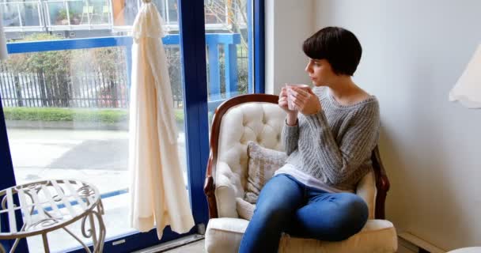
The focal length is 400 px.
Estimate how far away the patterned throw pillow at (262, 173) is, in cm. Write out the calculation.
Edges: (253, 141), (253, 203)
Physical size ≈ 28.3 cm
Size in pixels = 203 - 141 = 62 px
Distance from the camera = focal length * physical size / size in pixels = 400 * 28.3 / 62 = 182.6 cm
